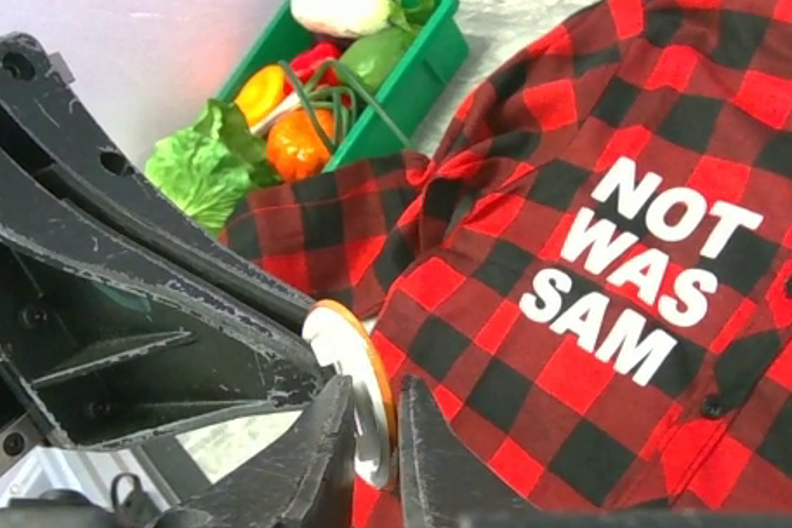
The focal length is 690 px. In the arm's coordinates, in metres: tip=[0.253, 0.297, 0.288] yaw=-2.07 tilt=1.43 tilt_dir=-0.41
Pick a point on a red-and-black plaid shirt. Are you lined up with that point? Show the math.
Red-and-black plaid shirt: pixel (678, 303)
Spot straight below the gripper: (376, 392)
Offset right in the picture ≈ 0.022 m
Offset up in the picture ≈ 0.153 m
Picture right, in the arm's axes = (cos(yaw), sin(yaw)) = (cos(-2.07), sin(-2.07)) = (-0.479, -0.878)
Picture up, in the arm's axes = (-sin(yaw), cos(yaw)) = (0.878, -0.479)
Move = offset right · picture right + offset up · picture up = 0.022 · (-0.479, -0.878) + 0.153 · (0.878, -0.479) = (0.124, -0.093) m
New position = tip + move = (0.253, 0.297) + (0.124, -0.093) = (0.377, 0.204) m
Length of the move = √(0.124² + (-0.093)²) = 0.155 m
Lined up (within 0.02 m)? 0.155 ≥ 0.02, so no
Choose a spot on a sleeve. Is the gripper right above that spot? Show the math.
Sleeve: pixel (339, 233)
Spot straight below the gripper: (376, 392)
Offset right in the picture ≈ -0.221 m
Offset up in the picture ≈ 0.283 m
Picture right, in the arm's axes = (cos(yaw), sin(yaw)) = (cos(-2.07), sin(-2.07)) = (-0.479, -0.878)
Picture up, in the arm's axes = (-sin(yaw), cos(yaw)) = (0.878, -0.479)
Move = offset right · picture right + offset up · picture up = -0.221 · (-0.479, -0.878) + 0.283 · (0.878, -0.479) = (0.354, 0.058) m
New position = tip + move = (0.253, 0.297) + (0.354, 0.058) = (0.607, 0.355) m
Length of the move = √(0.354² + 0.058²) = 0.359 m
Lined up (within 0.02 m)? 0.359 ≥ 0.02, so no
